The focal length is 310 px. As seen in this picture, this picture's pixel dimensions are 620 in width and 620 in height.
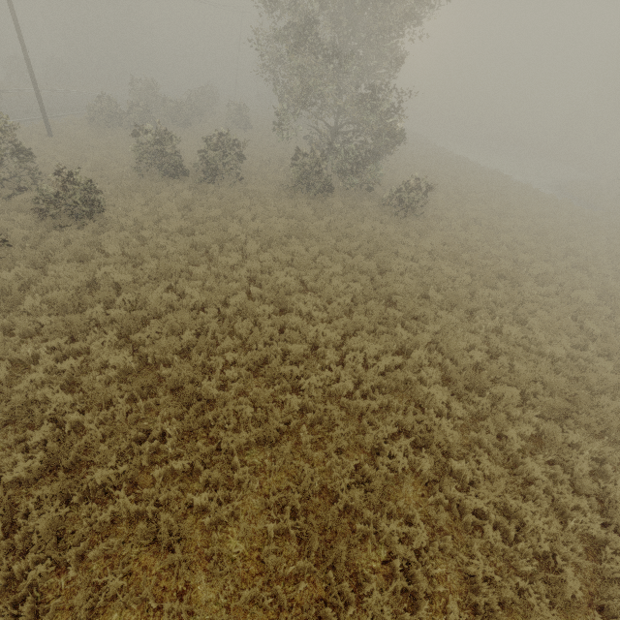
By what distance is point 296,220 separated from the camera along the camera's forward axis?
578 inches

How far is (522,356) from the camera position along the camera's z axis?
30.3ft

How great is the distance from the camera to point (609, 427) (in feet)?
24.8

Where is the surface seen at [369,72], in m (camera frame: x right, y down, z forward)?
(3.85, -15.37, 20.03)

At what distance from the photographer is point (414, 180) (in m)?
17.0

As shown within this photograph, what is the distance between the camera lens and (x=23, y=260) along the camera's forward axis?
32.3ft

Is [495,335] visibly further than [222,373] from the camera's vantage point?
Yes

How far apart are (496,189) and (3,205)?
102ft

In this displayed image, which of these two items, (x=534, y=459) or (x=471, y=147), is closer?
(x=534, y=459)

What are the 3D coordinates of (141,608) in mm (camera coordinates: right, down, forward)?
(-2402, 4270, 4430)

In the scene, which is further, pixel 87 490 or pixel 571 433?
pixel 571 433

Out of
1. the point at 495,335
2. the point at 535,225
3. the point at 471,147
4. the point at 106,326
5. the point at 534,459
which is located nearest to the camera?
the point at 534,459

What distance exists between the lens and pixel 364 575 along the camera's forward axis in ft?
16.6

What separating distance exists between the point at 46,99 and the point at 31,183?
1102 inches

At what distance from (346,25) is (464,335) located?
61.8ft

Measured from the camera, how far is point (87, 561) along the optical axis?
471 cm

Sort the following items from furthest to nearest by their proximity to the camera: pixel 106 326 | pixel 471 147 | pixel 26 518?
1. pixel 471 147
2. pixel 106 326
3. pixel 26 518

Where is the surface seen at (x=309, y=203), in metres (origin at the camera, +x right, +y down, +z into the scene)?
(-0.03, -6.20, 18.12)

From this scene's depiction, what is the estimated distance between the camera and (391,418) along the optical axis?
721cm

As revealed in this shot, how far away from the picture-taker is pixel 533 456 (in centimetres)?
697

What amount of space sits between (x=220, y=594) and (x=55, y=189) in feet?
45.8

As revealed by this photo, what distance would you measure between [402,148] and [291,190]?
2438 cm
